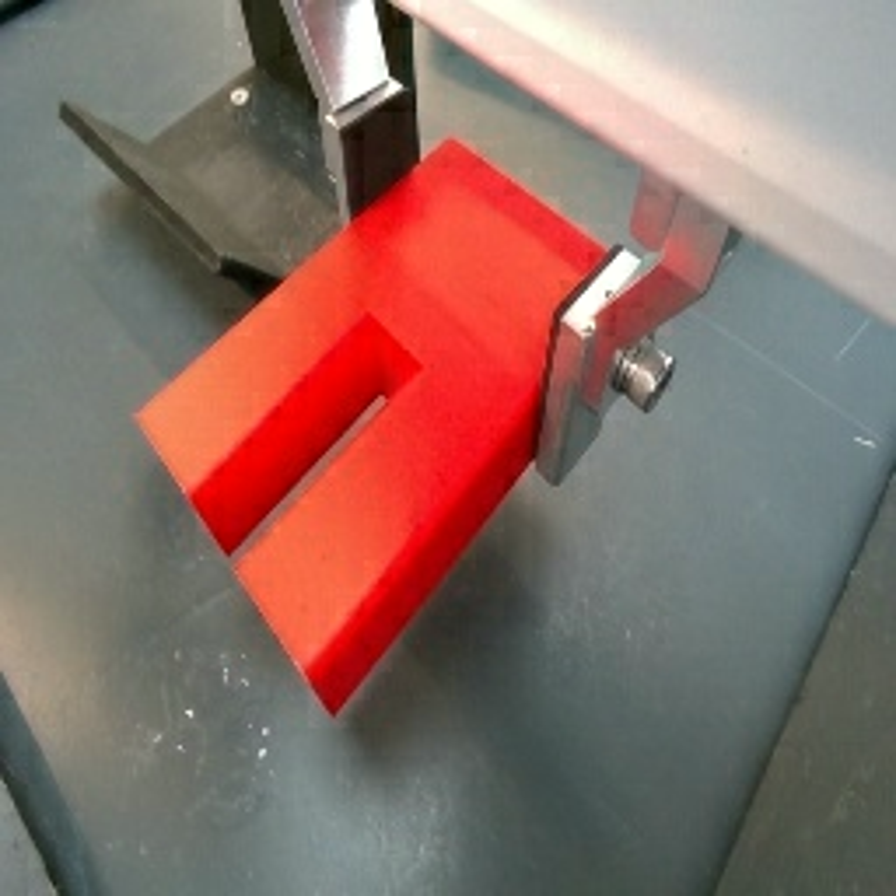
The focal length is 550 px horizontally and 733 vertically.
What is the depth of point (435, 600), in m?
0.176
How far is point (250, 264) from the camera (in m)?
0.206
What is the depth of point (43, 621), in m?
0.178
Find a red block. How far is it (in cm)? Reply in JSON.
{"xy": [439, 299], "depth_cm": 13.5}
